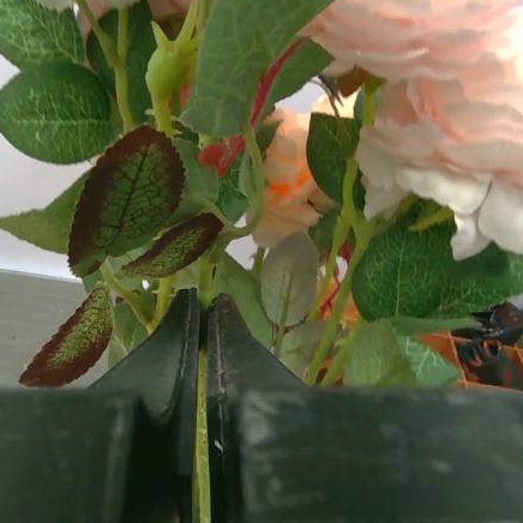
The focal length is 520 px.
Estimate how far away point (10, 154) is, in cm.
72.3
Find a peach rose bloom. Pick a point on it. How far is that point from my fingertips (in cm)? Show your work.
Where the fingertips would meet: at (201, 304), depth ≈ 14.9 cm
Peach rose bloom: at (481, 139), depth ≈ 13.1 cm
Forward = object depth - fingertip depth = 13.1 - 14.9 = -1.8 cm
Right of the fingertips ≈ 7.2 cm
Down from the fingertips ≈ -4.4 cm
Total distance = √(forward² + right² + down²) = √((-1.8)² + 7.2² + (-4.4)²) = 8.6 cm
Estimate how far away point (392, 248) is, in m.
0.171
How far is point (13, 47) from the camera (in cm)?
16.1
